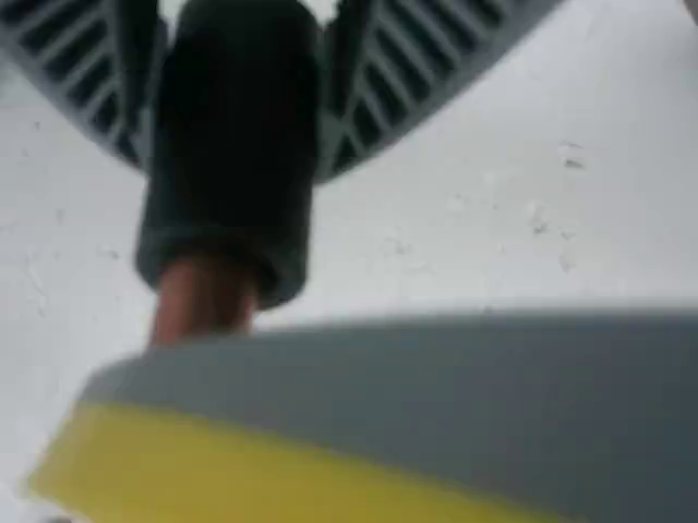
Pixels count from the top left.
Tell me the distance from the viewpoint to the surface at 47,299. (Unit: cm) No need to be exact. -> It's about 27 centimetres away.
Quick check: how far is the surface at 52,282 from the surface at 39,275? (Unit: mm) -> Around 10 millimetres.
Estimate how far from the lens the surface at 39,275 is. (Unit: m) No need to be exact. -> Maybe 0.28 metres.
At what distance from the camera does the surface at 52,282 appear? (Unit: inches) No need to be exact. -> That's 11 inches.
